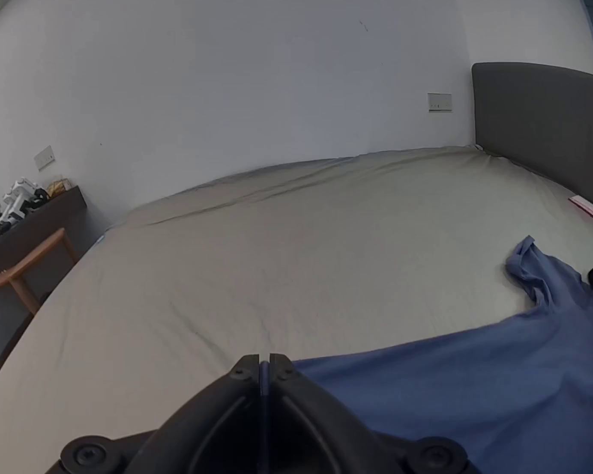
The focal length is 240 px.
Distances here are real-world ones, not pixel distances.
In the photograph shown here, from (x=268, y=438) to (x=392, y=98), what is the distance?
1.321 m

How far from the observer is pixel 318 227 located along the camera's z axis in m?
0.588

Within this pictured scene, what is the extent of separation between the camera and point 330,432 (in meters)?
0.053

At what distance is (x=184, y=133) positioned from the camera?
38.52 inches

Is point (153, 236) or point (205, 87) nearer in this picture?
point (153, 236)

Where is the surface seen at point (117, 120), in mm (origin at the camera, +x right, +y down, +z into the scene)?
(-836, -584, 871)

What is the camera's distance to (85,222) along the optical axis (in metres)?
1.069

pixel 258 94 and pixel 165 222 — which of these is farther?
pixel 258 94

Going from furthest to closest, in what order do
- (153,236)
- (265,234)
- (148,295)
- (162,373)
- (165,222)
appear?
(165,222)
(153,236)
(265,234)
(148,295)
(162,373)

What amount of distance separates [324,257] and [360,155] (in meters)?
0.832

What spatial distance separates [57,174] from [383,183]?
5.398 feet

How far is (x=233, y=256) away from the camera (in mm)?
529

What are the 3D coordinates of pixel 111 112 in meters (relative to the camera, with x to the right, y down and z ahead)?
(-0.862, -0.626, 0.842)

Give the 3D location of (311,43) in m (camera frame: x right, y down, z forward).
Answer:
(0.097, -0.863, 0.871)

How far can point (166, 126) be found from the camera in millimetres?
946

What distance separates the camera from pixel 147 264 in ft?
1.842

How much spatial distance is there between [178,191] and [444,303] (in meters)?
1.171

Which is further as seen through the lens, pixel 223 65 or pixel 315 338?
pixel 223 65

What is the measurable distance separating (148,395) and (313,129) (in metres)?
1.130

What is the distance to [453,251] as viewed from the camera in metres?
0.429

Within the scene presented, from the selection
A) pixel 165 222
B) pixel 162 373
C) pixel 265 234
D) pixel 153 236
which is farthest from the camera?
pixel 165 222

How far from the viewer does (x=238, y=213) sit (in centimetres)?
73.9

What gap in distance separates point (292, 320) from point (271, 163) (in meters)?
0.906
